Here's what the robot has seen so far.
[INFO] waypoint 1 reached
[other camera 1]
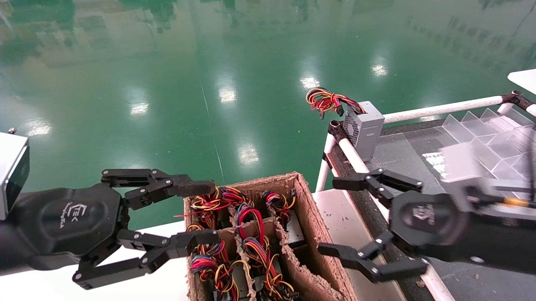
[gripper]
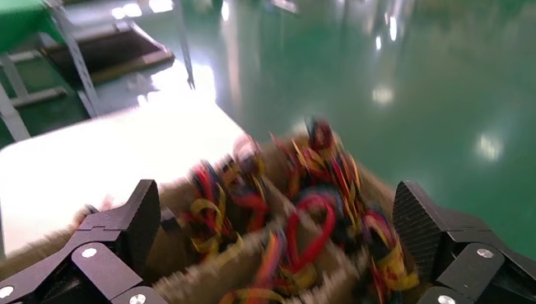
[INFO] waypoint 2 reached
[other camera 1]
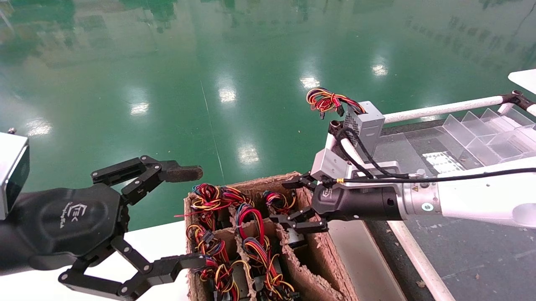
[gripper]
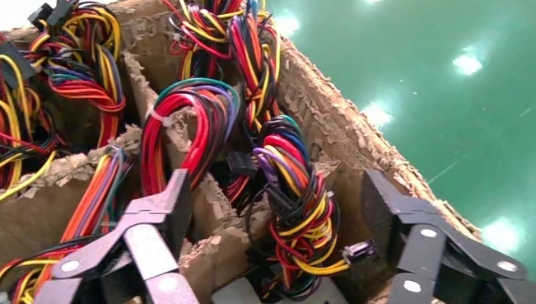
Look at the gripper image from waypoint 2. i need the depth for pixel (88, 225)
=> Approx. 0.18 m
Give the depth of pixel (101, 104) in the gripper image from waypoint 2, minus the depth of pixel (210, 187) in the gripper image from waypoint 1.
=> -0.15 m
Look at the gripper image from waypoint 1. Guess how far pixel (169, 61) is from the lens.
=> Approx. 1.65 m
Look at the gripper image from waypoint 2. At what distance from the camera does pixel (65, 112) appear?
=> Approx. 0.24 m
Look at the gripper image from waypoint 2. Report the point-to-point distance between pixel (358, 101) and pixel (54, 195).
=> Approx. 1.33 m
